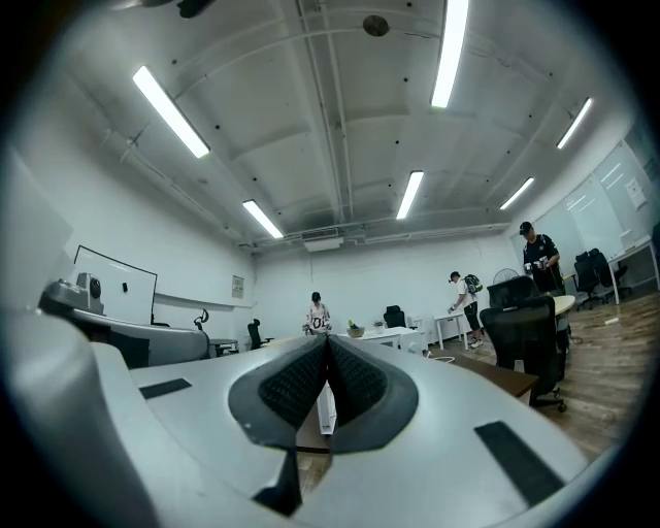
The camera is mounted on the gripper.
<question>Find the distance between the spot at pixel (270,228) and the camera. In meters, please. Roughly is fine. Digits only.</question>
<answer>3.0</answer>
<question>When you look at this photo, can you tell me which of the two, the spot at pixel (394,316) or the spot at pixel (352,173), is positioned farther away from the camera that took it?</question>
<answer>spot at pixel (394,316)</answer>
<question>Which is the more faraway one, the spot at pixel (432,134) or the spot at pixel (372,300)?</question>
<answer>spot at pixel (372,300)</answer>
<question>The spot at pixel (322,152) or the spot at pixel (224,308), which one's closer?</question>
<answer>spot at pixel (322,152)</answer>
